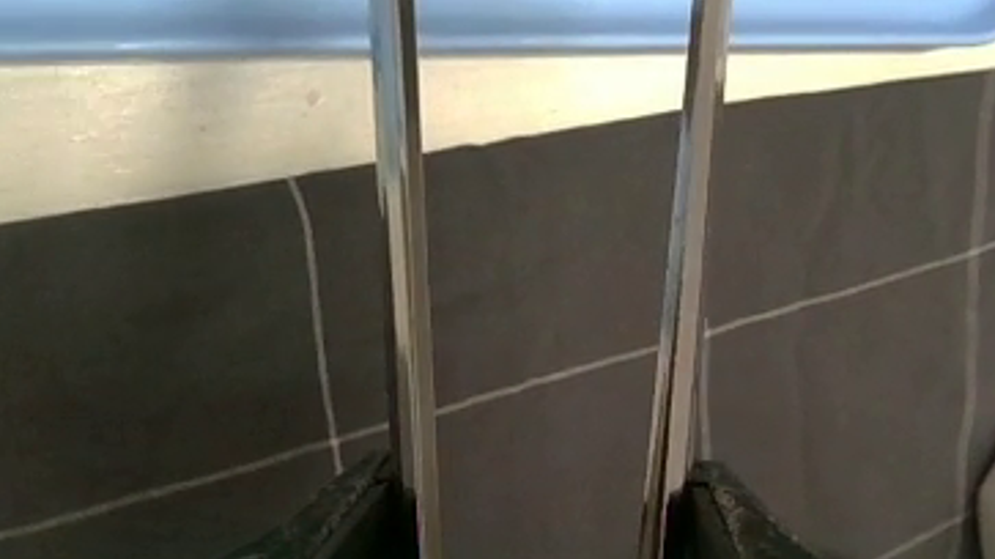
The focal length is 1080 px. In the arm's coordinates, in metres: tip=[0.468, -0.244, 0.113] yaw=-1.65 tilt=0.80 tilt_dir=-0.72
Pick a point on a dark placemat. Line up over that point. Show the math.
Dark placemat: pixel (58, 412)
Where the gripper would land: (332, 344)
Offset right in the picture ~ -0.053 m
Offset up in the picture ~ -0.006 m
Picture right, in the arm's axes = (cos(yaw), sin(yaw)) = (cos(-1.65), sin(-1.65)) = (-0.079, -0.997)
Picture up, in the arm's axes = (-sin(yaw), cos(yaw)) = (0.997, -0.079)
Move = offset right * picture right + offset up * picture up = -0.053 * (-0.079, -0.997) + (-0.006) * (0.997, -0.079) = (-0.002, 0.053) m
Target = tip + move = (0.468, -0.244) + (-0.002, 0.053) = (0.466, -0.191) m
Distance to move = sqrt((-0.002)**2 + 0.053**2) = 0.053 m
Lined up to begin with (within 0.02 m)? 0.053 >= 0.02, so no
